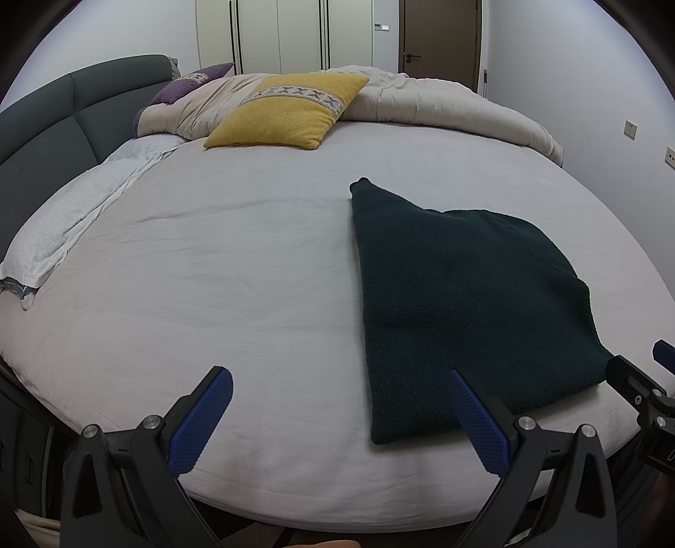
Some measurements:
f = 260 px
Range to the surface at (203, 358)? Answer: Around 0.188 metres
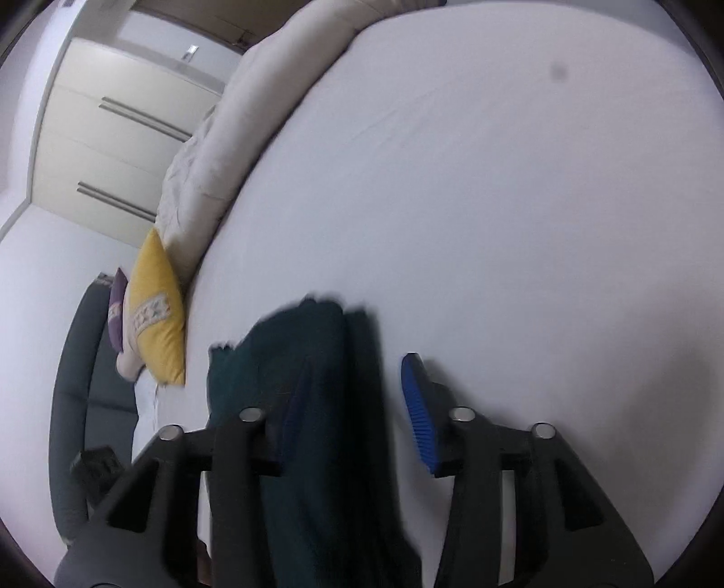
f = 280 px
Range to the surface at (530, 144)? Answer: Around 0.113 metres
